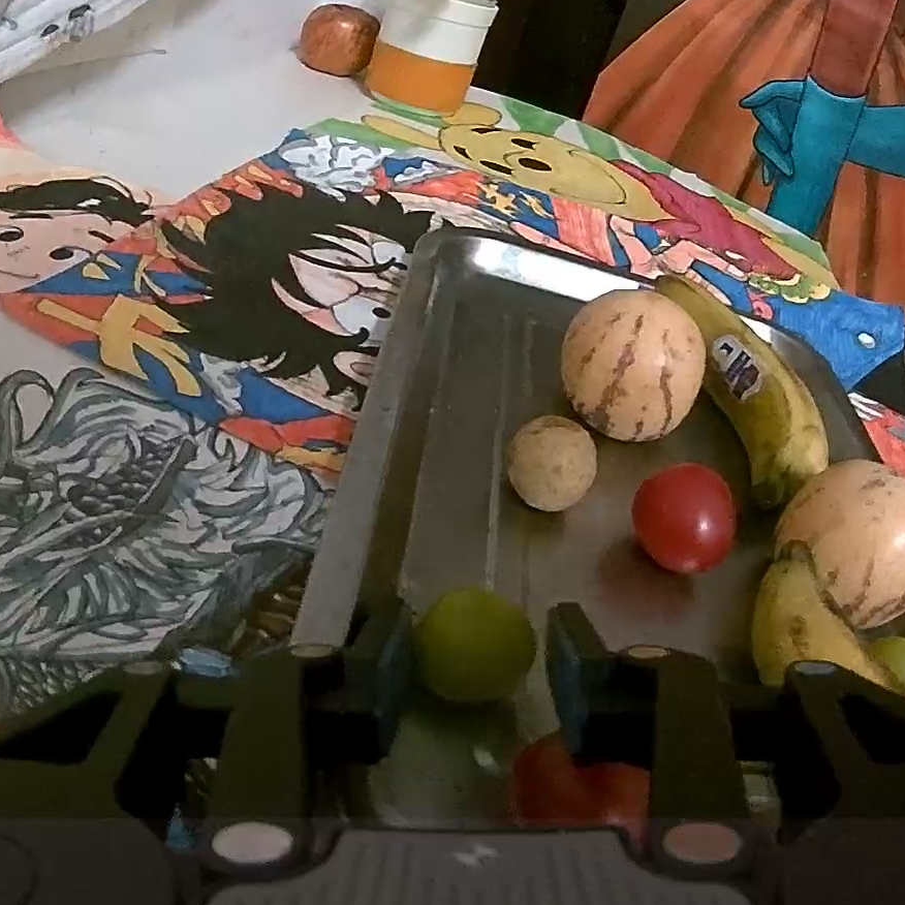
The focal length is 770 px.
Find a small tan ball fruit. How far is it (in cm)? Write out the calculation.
Position in the image: (550, 464)
Edges: (524, 502), (577, 423)
Apparent size = √((577 - 524)² + (502 - 423)²) = 95 px
Actual size ≈ 2.8 cm
Depth = focal length · actual size / apparent size = 770 · 2.8 / 95 = 22.7 cm
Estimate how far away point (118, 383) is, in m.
0.21
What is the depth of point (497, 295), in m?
0.33
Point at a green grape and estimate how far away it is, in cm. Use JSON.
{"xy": [475, 645], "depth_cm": 15.6}
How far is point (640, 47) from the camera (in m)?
0.77
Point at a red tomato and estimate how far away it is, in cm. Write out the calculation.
Position in the image: (682, 518)
Edges: (684, 463), (684, 574)
Apparent size = 574 - 463 = 111 px
Actual size ≈ 3.3 cm
Depth = focal length · actual size / apparent size = 770 · 3.3 / 111 = 22.9 cm
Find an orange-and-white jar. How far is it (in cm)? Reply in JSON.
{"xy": [434, 40], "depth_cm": 50.9}
